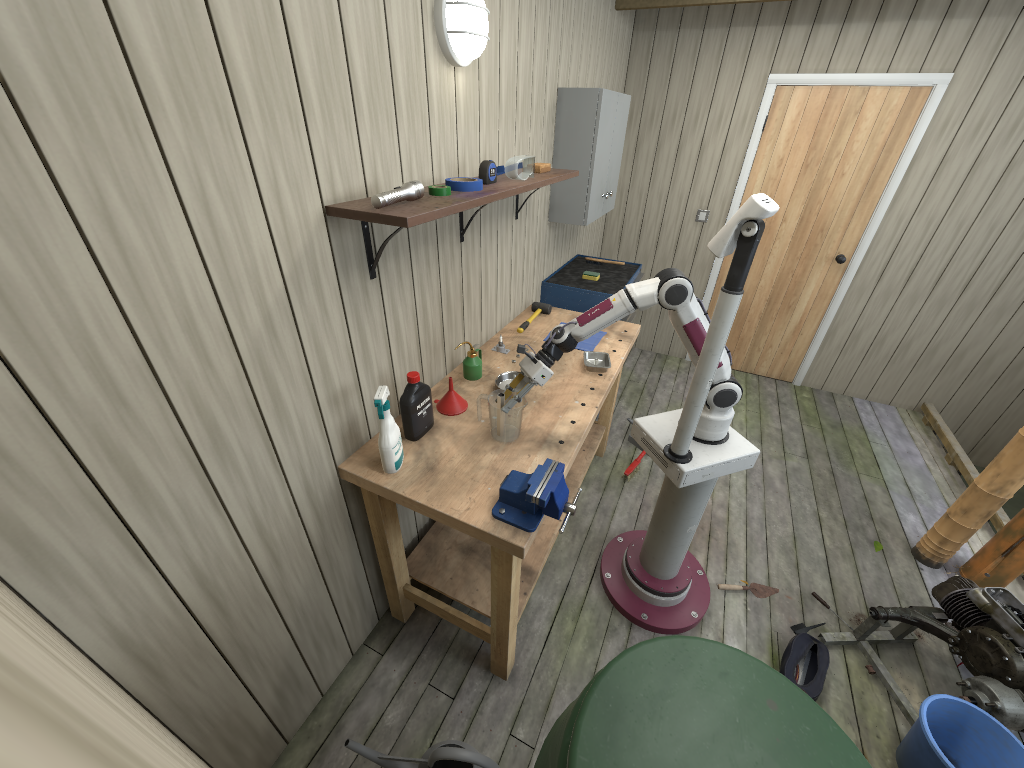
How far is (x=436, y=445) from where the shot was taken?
1329 mm

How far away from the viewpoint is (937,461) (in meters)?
2.645

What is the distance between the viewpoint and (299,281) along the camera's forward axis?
0.961 meters

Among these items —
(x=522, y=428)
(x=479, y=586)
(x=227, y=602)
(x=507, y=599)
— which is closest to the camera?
(x=227, y=602)

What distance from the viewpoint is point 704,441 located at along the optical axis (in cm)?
138.1

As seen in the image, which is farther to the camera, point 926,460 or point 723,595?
point 926,460

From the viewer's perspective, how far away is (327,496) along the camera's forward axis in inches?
48.72

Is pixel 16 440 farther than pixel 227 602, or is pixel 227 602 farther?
pixel 227 602

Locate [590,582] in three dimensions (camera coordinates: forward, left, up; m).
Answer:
(1.915, -0.366, -0.924)

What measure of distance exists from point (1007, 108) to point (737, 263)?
9.117 feet

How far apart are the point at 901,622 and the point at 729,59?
318.7cm

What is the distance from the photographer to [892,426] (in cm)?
294.3

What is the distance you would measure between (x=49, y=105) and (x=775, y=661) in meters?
2.468

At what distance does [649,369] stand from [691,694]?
3124 mm

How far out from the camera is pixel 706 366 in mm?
1121

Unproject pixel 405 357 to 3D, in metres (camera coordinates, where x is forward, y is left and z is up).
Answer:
(1.410, 0.365, 0.091)

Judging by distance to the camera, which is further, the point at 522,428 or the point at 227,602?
the point at 522,428

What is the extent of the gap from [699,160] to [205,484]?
339.9cm

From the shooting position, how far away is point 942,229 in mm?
2575

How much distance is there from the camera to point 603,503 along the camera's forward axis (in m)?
2.274

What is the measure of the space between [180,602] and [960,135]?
4.078m

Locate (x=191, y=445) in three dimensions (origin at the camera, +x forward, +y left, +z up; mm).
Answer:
(844, 657, -126)

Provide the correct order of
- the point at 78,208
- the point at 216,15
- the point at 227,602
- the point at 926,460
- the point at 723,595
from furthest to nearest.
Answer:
1. the point at 926,460
2. the point at 723,595
3. the point at 227,602
4. the point at 216,15
5. the point at 78,208
